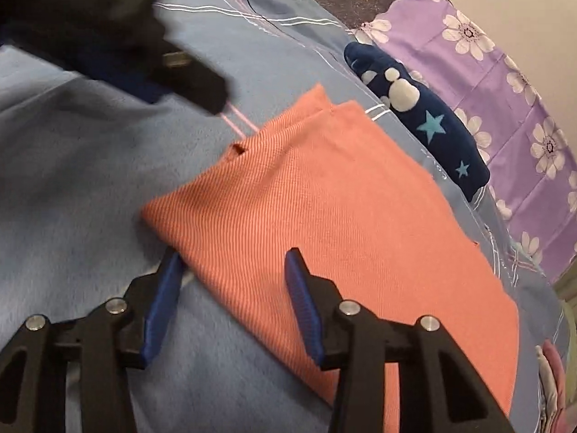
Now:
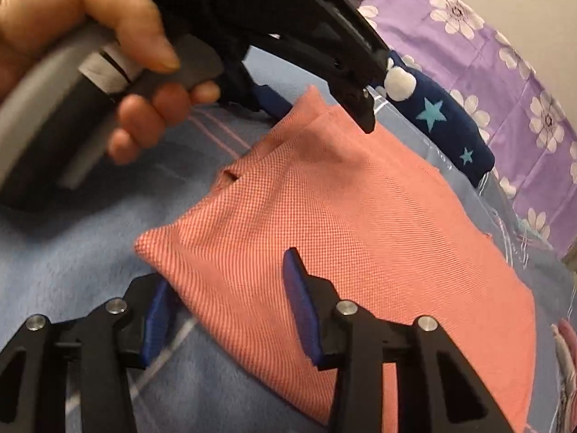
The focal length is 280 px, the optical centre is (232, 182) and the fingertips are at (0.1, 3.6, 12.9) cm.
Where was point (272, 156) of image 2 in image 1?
[278, 135]
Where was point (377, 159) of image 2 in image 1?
[374, 155]
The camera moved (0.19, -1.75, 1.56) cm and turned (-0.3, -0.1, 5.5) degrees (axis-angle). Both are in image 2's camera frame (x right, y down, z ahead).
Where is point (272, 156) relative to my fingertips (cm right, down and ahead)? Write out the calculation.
Same point in image 1: (278, 135)
Lens distortion: small
Without the rotation = (278, 135) rotated by (0.3, 0.1, -5.5) degrees = (274, 129)
Parallax in y = 129 - 156 = -27 px
Pixels from centre = 129 - 182 = -53 px
Depth = (focal length × move down - pixels from centre × move ahead) / parallax = (280 × (-1.75) - (-53) × 1.56) / (-27) = (-490 - (-82.68)) / (-27) = -407.32 / (-27) = 15.1 cm
Right of the camera = (x - centre x) × depth / focal length = (272 - 232) × 15.1 / 280 = 2.2 cm
Down from the camera = (y - centre y) × depth / focal length = (156 - 182) × 15.1 / 280 = -1.4 cm
From the fingertips = (right, down, depth) - fingertips = (2.2, -1.4, 15.1) - (0.1, 3.6, 12.9) = (2.1, -5.0, 2.2) cm
If I closed now, would that point be between the fingertips? no
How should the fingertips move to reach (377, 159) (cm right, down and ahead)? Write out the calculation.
Same point in image 1: (374, 155)
Lens distortion: too large to triangulate
Depth by eye ≈ 20.5 cm
Right of the camera ≈ 11.8 cm
Down from the camera ≈ -1.9 cm
From the fingertips = (right, down, depth) - fingertips = (11.8, -1.9, 20.5) - (0.1, 3.6, 12.9) = (11.7, -5.5, 7.6) cm
If I closed now, would that point be between the fingertips? no
